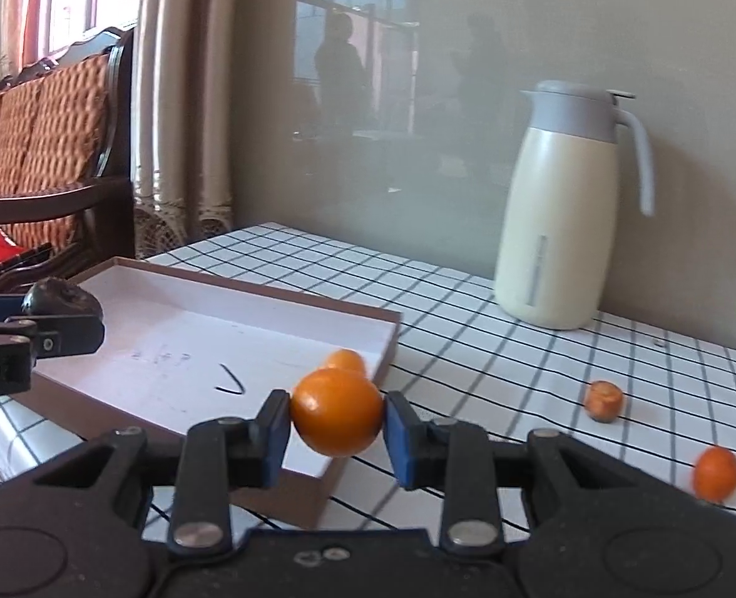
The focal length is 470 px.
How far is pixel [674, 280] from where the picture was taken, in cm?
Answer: Approx. 52.2 centimeters.
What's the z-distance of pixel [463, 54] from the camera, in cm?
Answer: Approx. 58.3 centimeters.
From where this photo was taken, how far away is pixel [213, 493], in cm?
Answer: Approx. 6.7 centimeters.
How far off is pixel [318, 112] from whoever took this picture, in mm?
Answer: Approx. 733 millimeters.
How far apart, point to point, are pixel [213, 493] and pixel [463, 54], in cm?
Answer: Approx. 65.8 centimeters.
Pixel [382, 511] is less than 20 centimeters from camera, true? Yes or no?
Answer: No.
